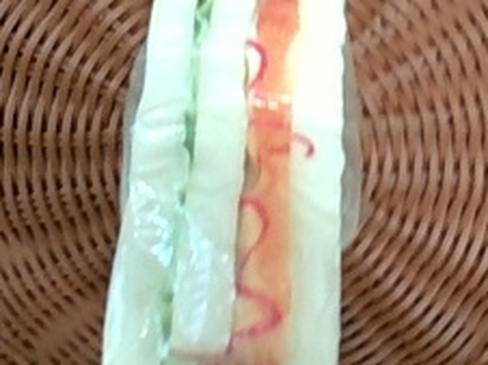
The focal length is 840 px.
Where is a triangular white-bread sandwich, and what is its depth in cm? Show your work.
Pixel: (156, 182)
Opposite edges: (130, 154), (186, 161)
Apparent size = sqrt((186 - 130)**2 + (161 - 154)**2) = 56 px
Physical size ~ 1.3 cm
Depth = focal length * physical size / apparent size = 840 * 1.3 / 56 = 19.5 cm
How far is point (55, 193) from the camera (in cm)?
27.9
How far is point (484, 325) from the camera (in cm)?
28.5
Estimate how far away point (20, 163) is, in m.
0.278
